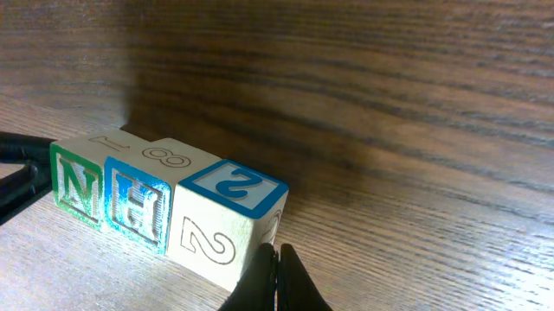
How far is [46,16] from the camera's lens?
5.35 inches

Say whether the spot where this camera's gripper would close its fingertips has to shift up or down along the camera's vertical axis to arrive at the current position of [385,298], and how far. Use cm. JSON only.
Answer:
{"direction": "down", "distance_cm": 1.9}

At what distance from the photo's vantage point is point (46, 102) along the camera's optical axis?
6.03 inches

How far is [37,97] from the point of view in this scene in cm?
15.5

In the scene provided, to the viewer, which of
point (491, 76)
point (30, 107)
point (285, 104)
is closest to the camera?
point (491, 76)

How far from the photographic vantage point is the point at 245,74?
0.102m

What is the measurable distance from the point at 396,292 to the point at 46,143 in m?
0.149

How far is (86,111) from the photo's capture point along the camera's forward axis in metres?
0.142

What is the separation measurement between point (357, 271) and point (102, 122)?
0.136 meters

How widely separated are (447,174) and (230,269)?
0.074m

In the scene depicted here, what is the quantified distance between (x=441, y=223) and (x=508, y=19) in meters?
0.060

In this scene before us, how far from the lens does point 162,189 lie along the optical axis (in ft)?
0.299

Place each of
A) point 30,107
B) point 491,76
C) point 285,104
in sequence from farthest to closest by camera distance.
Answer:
point 30,107
point 285,104
point 491,76

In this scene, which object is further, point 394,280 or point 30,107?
point 30,107

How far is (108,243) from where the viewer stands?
0.541 ft

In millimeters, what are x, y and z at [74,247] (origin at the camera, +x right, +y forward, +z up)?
(-131, 181, -61)

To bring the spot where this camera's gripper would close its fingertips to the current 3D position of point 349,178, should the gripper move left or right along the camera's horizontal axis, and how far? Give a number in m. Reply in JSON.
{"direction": "right", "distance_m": 0.026}

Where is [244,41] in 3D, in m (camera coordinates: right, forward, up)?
(-0.011, 0.099, 0.040)

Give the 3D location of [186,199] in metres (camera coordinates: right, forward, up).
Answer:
(-0.028, 0.088, -0.014)

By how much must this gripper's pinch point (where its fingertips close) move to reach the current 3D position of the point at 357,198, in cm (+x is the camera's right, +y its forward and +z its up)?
(2.9, 0.3, 2.0)

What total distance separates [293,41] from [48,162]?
11.2cm

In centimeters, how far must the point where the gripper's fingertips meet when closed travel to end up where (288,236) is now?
1.9

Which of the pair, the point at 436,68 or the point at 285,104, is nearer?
the point at 436,68

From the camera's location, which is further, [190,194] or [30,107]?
[30,107]

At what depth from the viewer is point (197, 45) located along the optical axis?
0.351 feet

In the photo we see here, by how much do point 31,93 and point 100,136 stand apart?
80 millimetres

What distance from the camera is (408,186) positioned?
0.090m
